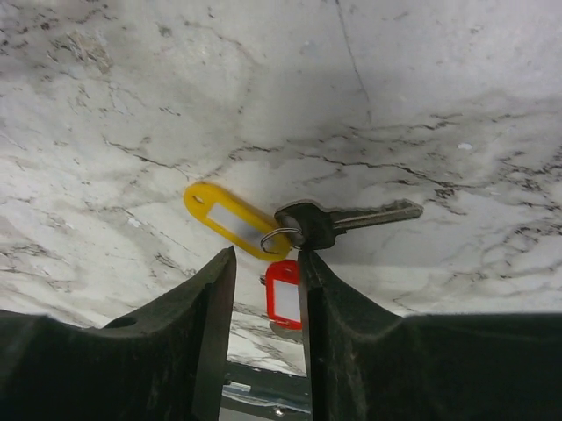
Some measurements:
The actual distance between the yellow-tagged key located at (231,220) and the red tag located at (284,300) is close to 5.3 cm.
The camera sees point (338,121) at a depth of 10.1 cm.
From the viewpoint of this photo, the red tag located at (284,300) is 16.9 cm away.
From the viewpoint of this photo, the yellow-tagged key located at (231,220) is 14.2 cm away.
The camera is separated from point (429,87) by 8.8 cm.
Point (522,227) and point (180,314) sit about 10.9 cm from each other.
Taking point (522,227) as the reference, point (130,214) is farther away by 4.7 cm.
